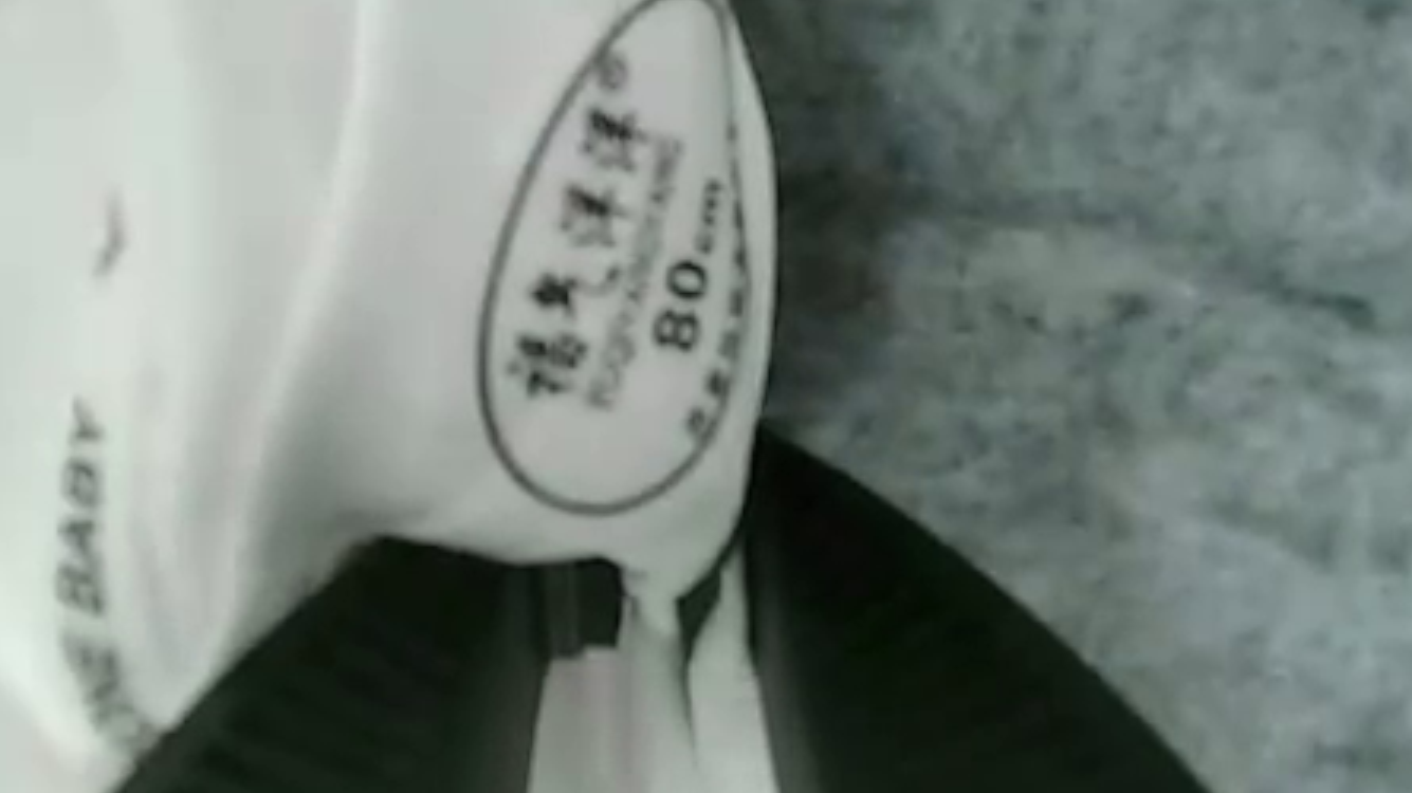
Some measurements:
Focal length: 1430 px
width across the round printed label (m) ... 0.017
